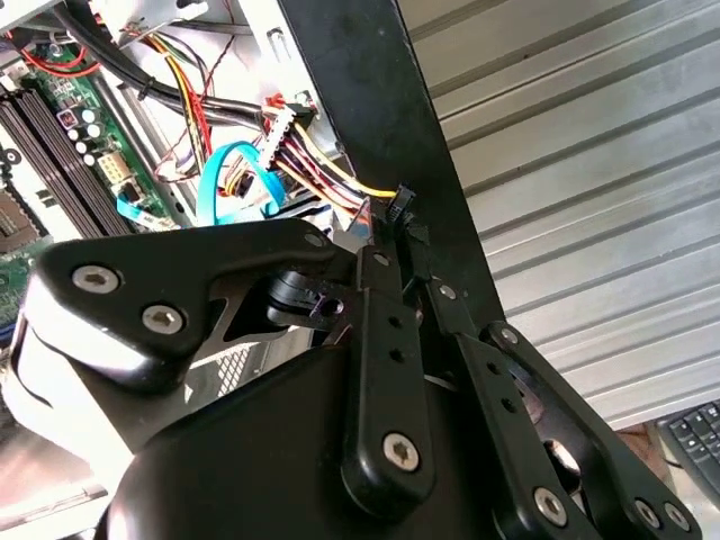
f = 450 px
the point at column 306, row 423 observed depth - 69 millimeters
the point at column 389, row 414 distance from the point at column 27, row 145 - 354 millimeters
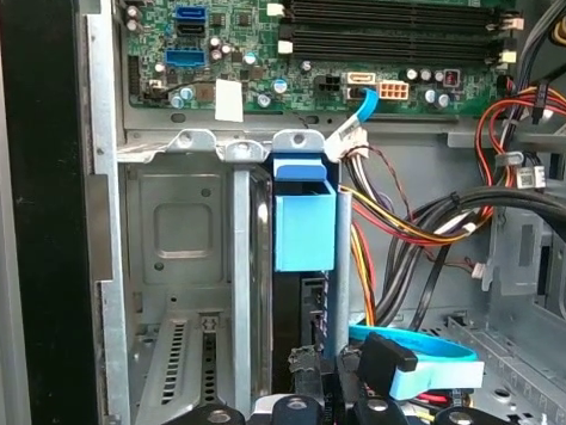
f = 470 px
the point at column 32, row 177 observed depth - 129 millimeters
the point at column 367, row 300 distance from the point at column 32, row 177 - 182 millimeters
